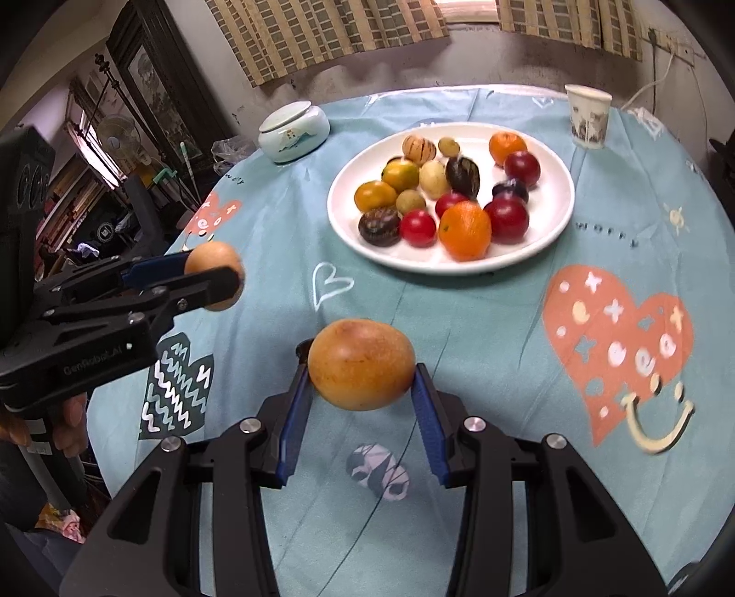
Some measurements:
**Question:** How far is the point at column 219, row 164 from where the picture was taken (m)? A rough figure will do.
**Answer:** 1.08 m

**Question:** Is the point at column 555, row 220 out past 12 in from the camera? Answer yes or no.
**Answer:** no

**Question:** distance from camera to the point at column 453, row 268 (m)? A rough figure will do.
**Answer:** 0.19 m

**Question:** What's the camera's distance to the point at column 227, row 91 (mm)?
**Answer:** 1089 mm

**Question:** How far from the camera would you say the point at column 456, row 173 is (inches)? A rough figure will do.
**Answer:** 9 in

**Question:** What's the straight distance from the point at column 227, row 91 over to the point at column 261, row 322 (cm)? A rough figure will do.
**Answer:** 156 cm

